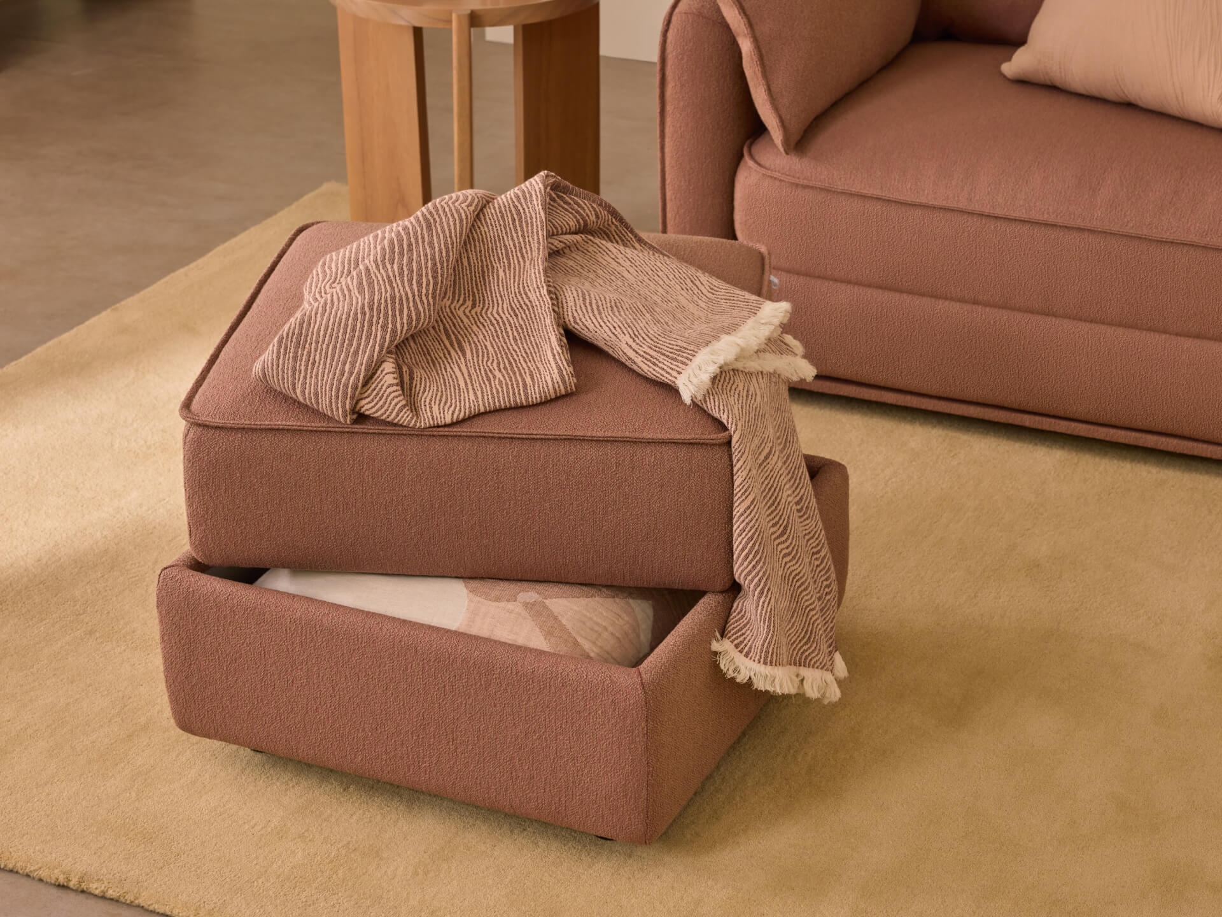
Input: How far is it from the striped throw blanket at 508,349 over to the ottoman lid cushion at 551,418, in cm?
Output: Roughly 12 centimetres in a straight line.
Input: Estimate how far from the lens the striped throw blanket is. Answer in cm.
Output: About 239 centimetres from the camera.
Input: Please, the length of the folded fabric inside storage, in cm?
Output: Estimated 52 centimetres.
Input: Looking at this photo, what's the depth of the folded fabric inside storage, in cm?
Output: The depth is 238 centimetres.
